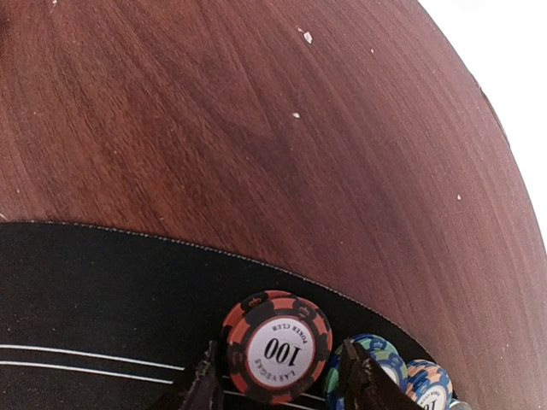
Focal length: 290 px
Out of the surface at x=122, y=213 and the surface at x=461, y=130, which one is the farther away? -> surface at x=461, y=130
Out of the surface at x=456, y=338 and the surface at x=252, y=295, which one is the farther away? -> surface at x=456, y=338
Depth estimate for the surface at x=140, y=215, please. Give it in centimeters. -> 9.7
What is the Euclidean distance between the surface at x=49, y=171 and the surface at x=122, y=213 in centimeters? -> 3.5
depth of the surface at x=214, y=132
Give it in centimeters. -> 11.3
